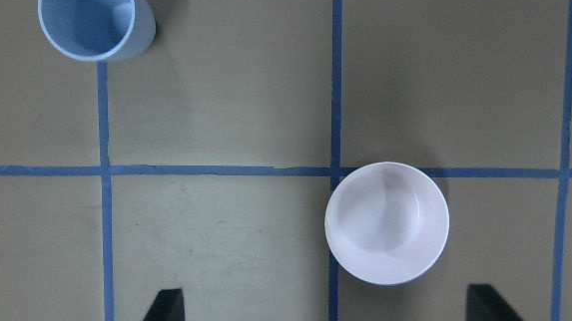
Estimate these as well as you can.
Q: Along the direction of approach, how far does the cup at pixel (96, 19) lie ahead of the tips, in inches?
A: 12.6
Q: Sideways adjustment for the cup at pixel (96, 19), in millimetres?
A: left: 204
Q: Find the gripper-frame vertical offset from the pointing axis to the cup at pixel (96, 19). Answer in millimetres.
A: up: 137
